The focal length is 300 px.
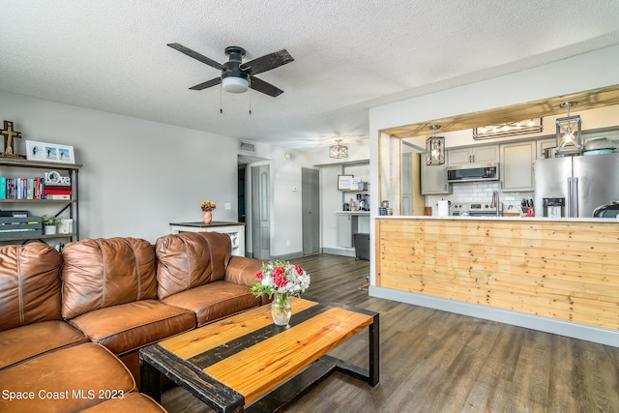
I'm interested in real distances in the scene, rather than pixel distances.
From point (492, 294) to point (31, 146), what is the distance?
220 inches

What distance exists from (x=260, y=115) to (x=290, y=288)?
11.4 feet

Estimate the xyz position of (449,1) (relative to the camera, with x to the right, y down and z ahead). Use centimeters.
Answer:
(96, -141, 208)

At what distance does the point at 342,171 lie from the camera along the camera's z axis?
25.2 ft

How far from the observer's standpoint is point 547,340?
8.89ft

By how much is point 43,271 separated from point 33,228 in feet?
6.61

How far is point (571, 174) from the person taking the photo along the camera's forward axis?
4.20m

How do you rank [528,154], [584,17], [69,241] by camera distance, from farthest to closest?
[528,154]
[69,241]
[584,17]

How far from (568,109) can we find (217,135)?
5229mm

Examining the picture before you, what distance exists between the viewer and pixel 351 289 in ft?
14.6

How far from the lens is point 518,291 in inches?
122

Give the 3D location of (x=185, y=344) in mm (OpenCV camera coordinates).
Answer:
(-655, 729, 1599)

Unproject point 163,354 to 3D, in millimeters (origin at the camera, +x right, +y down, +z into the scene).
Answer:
(-716, 728, 1493)

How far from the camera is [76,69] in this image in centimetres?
305

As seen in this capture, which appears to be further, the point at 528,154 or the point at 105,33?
the point at 528,154

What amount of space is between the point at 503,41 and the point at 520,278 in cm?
226

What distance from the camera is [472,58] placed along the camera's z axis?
287 centimetres

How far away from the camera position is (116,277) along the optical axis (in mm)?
2365

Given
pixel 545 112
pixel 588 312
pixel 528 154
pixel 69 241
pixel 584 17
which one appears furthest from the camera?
pixel 528 154

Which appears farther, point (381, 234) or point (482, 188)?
point (482, 188)

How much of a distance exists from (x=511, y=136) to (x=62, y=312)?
6196mm

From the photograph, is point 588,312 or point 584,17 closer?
point 584,17

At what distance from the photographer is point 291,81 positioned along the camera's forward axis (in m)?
3.41
